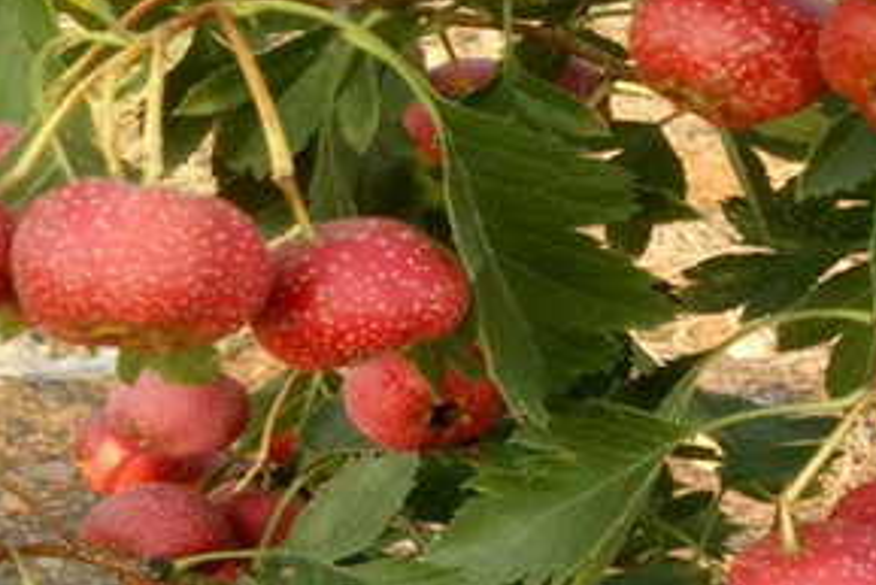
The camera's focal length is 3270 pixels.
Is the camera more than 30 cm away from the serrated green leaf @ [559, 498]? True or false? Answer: True.
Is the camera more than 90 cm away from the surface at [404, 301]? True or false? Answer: False.
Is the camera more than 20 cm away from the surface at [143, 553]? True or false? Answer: True.
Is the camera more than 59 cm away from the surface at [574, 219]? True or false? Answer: False.
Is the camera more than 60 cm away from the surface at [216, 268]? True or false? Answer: False.
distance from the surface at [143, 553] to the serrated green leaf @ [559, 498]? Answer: Straight line: 8.1 cm.
